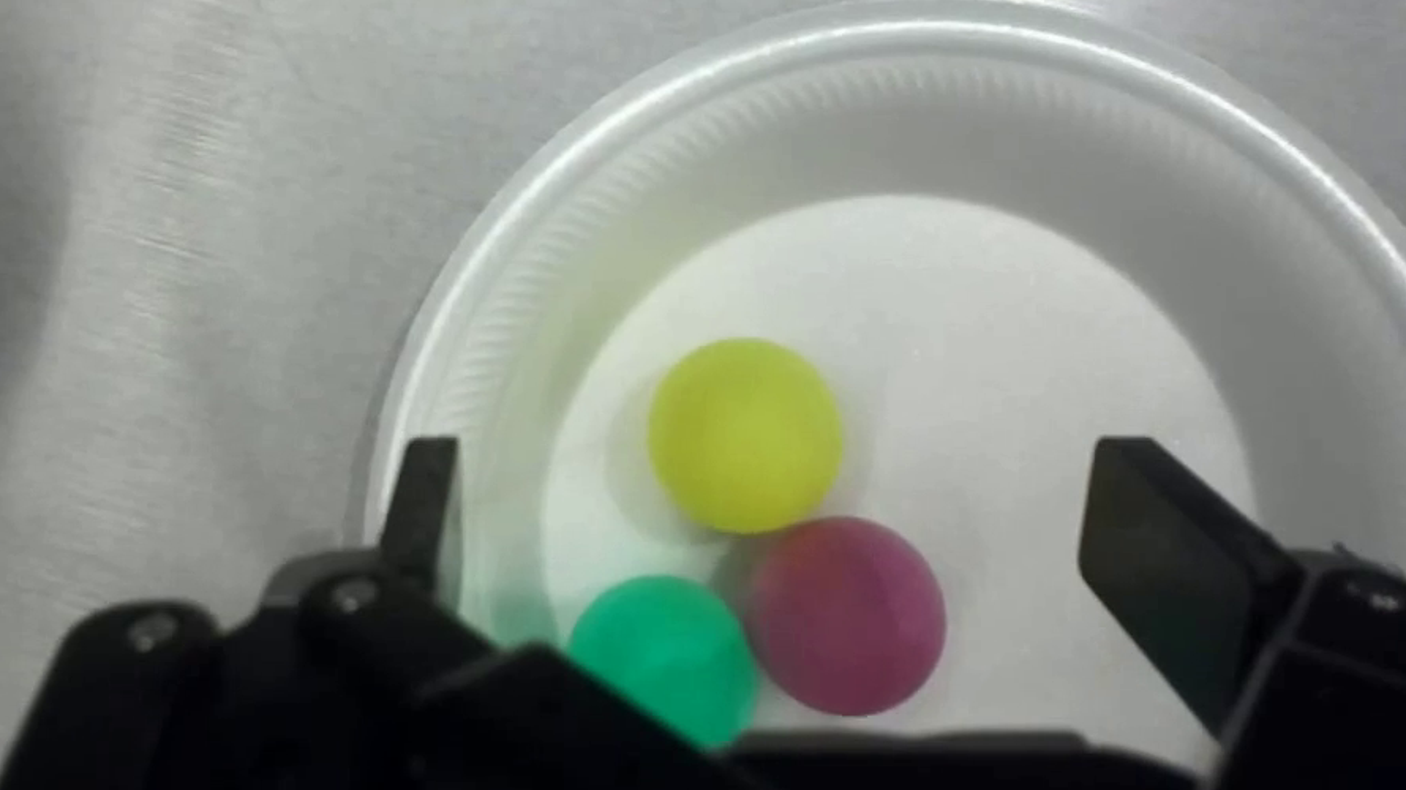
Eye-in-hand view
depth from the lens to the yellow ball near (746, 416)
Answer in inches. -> Somewhere near 8.9 inches.
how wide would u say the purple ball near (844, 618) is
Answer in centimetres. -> Probably around 3.8 centimetres.
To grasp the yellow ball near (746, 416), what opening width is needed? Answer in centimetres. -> About 3.7 centimetres across.
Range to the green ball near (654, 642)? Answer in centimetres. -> Maybe 22.5 centimetres.
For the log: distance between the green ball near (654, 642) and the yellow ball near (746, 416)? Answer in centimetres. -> My estimate is 4.7 centimetres.
